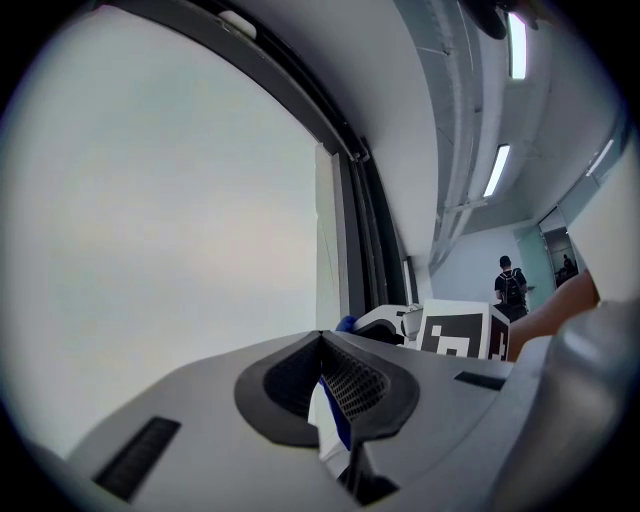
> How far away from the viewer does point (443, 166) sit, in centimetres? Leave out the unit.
70.8
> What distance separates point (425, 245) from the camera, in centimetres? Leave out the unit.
140.1
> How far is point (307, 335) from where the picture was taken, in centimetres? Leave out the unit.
9.9
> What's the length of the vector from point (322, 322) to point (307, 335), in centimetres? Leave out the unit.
15.6
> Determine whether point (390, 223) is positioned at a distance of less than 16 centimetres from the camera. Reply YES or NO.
NO
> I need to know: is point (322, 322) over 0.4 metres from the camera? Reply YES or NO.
NO
